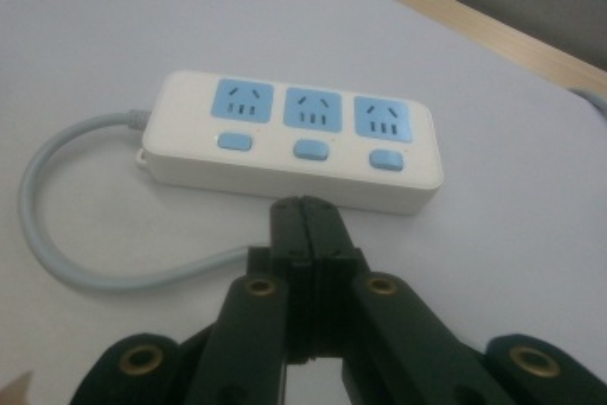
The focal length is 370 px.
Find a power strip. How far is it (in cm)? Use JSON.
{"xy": [263, 139], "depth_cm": 20.5}
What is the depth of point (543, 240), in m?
0.218
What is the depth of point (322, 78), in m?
0.283
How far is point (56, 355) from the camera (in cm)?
16.4
